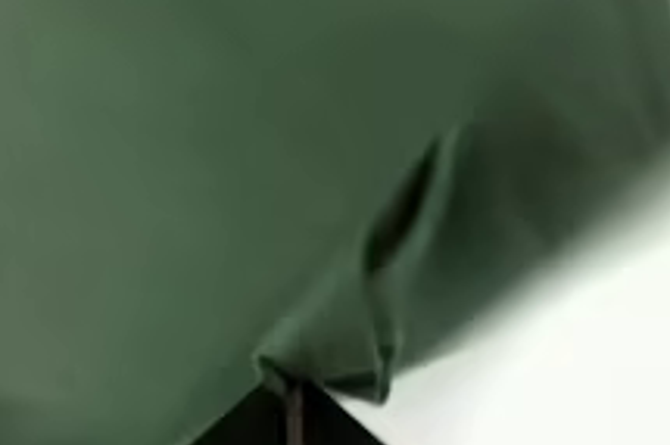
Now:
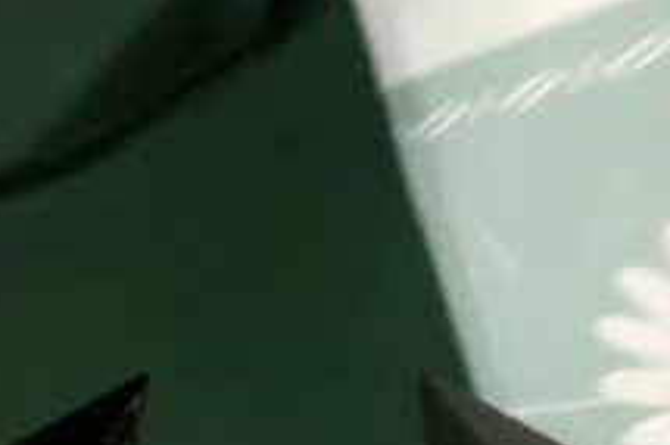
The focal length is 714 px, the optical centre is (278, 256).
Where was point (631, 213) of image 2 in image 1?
out of view
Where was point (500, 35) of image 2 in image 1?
out of view
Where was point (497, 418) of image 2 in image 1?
on the gripper
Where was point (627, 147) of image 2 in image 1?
out of view
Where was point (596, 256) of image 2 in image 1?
out of view
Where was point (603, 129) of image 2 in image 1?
out of view
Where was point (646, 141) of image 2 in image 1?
out of view
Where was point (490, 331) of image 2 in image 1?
out of view
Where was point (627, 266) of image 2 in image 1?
out of view
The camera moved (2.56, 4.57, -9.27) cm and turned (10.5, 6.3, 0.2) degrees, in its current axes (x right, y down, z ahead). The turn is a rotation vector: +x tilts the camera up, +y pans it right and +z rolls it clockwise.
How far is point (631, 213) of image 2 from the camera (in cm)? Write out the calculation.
Same point in image 1: out of view, so can't triangulate
Depth by eye ≈ 24.1 cm
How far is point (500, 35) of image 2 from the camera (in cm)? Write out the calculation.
Same point in image 1: out of view, so can't triangulate
Depth by eye ≈ 24.8 cm
